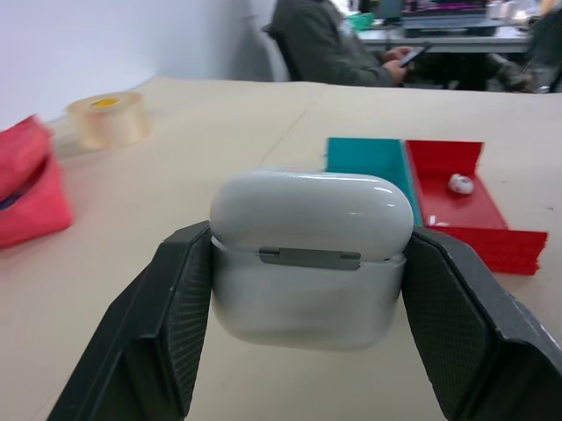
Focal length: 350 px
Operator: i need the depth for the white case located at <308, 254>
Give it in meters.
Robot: 0.083
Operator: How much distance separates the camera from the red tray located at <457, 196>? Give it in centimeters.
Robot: 33.6
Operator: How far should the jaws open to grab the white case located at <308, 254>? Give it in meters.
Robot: 0.047
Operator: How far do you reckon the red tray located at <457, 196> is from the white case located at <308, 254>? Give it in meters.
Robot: 0.305
